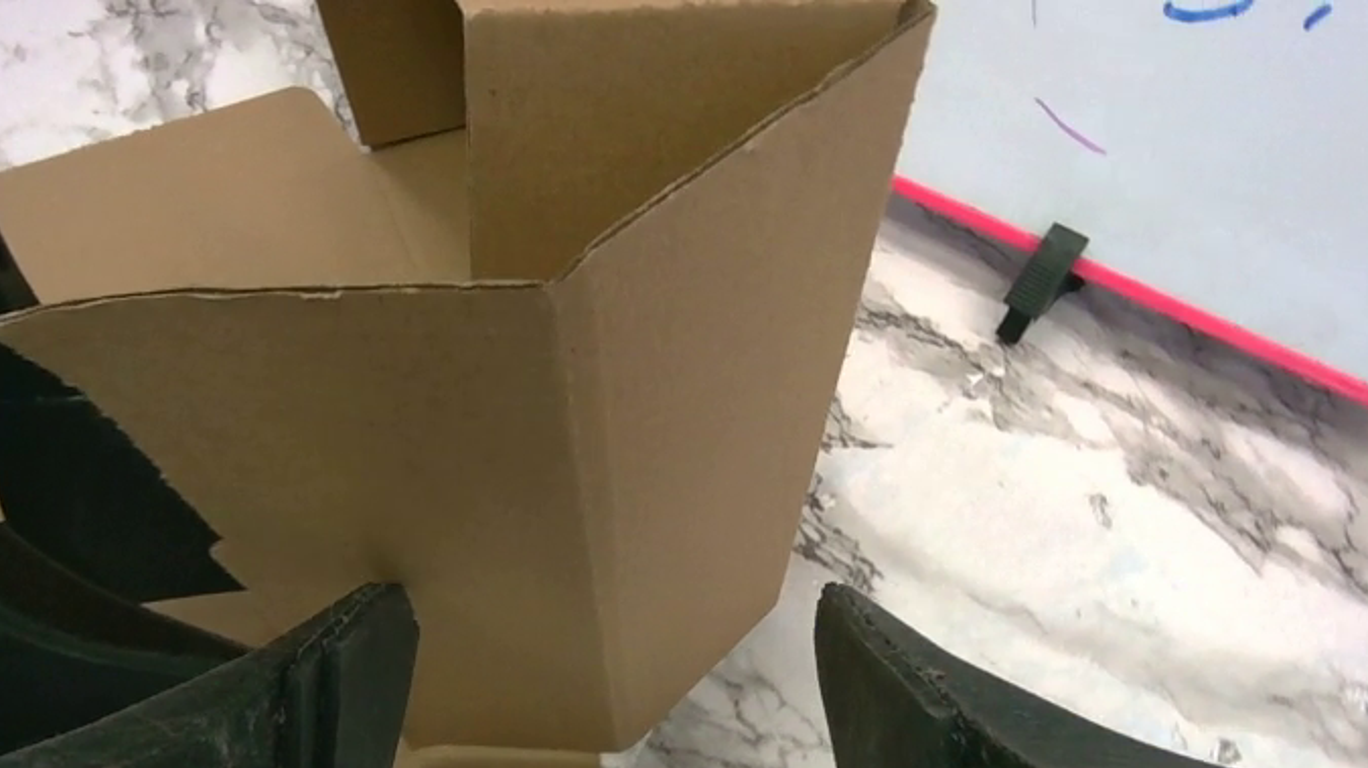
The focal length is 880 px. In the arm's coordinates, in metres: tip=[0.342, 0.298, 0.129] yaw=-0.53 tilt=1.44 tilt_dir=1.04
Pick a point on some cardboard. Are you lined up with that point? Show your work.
Cardboard: at (461, 349)
Going straight down, the gripper lands at: (610, 603)
Offset right in the picture ≈ -0.014 m
Offset up in the picture ≈ 0.004 m
Picture right, in the arm's axes = (cos(yaw), sin(yaw)) = (cos(-0.53), sin(-0.53)) = (0.863, -0.506)
Picture up, in the arm's axes = (-sin(yaw), cos(yaw)) = (0.506, 0.863)
Move = offset right × picture right + offset up × picture up = -0.014 × (0.863, -0.506) + 0.004 × (0.506, 0.863) = (-0.010, 0.011) m
Target = tip + move = (0.342, 0.298) + (-0.010, 0.011) = (0.332, 0.309) m
Length of the move = √((-0.010)² + 0.011²) = 0.015 m
Lined up (within 0.02 m)? 0.015 < 0.02, so yes
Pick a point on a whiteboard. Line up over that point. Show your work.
Whiteboard: at (1247, 136)
Going straight down, the gripper lands at: (610, 603)
Offset right in the picture ≈ 0.192 m
Offset up in the picture ≈ 0.171 m
Picture right, in the arm's axes = (cos(yaw), sin(yaw)) = (cos(-0.53), sin(-0.53)) = (0.863, -0.506)
Picture up, in the arm's axes = (-sin(yaw), cos(yaw)) = (0.506, 0.863)
Move = offset right × picture right + offset up × picture up = 0.192 × (0.863, -0.506) + 0.171 × (0.506, 0.863) = (0.252, 0.050) m
Target = tip + move = (0.342, 0.298) + (0.252, 0.050) = (0.594, 0.348) m
Length of the move = √(0.252² + 0.050²) = 0.257 m
Lined up before moving (within 0.02 m)? 0.257 ≥ 0.02, so no
